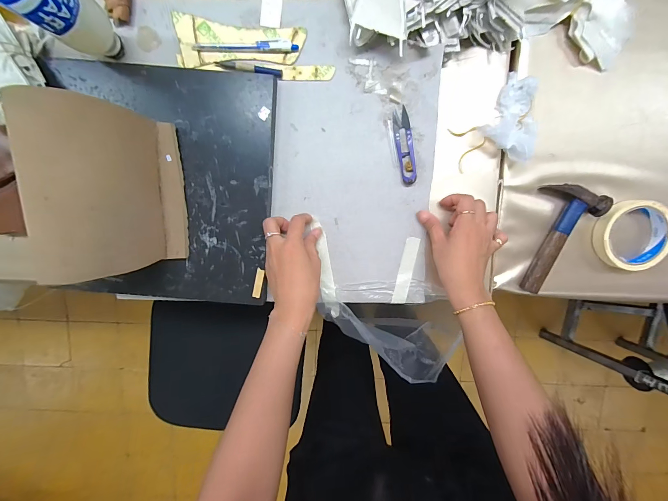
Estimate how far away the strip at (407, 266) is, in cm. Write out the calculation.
Opposite edges: (414, 236), (397, 303)
Real size across the view ≈ 10.0 cm
Apparent size = √((414 - 397)² + (303 - 236)²) = 69 px
Focal length ≈ 310 px
Depth = focal length × real size / apparent size = 310 × 10.0 / 69 = 44.9 cm
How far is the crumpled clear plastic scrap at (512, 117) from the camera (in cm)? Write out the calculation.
Opposite edges: (512, 72), (513, 160)
Real size across the view ≈ 11.6 cm
Apparent size = √((513 - 512)² + (160 - 72)²) = 88 px
Depth = focal length × real size / apparent size = 310 × 11.6 / 88 = 40.9 cm
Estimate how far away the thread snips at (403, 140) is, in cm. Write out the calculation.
Opposite edges: (396, 110), (409, 186)
Real size across the view ≈ 10.4 cm
Apparent size = √((409 - 396)² + (186 - 110)²) = 77 px
Depth = focal length × real size / apparent size = 310 × 10.4 / 77 = 41.9 cm
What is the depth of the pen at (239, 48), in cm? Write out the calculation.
Opposite edges: (193, 46), (299, 46)
Real size across the view ≈ 13.8 cm
Apparent size = 299 - 193 = 106 px
Depth = focal length × real size / apparent size = 310 × 13.8 / 106 = 40.4 cm
